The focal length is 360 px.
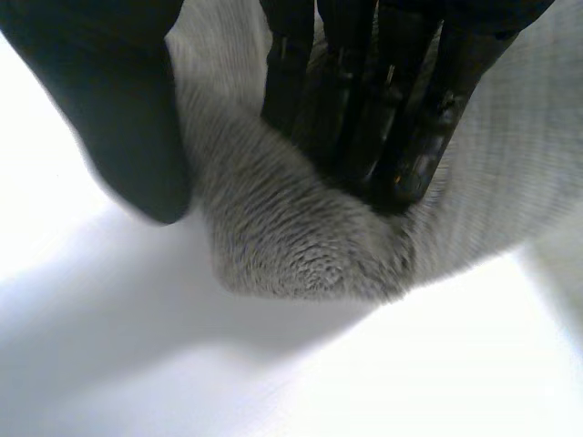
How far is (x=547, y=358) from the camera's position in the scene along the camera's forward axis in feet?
1.57

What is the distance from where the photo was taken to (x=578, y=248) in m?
0.55

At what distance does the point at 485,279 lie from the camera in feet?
1.60

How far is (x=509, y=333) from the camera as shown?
462 mm

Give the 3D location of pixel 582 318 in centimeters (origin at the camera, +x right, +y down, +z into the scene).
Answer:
(46.1, 16.1, 55.8)

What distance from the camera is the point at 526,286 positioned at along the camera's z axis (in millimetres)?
530

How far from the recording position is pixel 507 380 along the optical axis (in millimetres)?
422

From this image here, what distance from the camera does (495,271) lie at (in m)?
0.51

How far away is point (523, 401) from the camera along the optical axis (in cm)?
41.9

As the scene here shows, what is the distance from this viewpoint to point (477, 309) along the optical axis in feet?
1.48
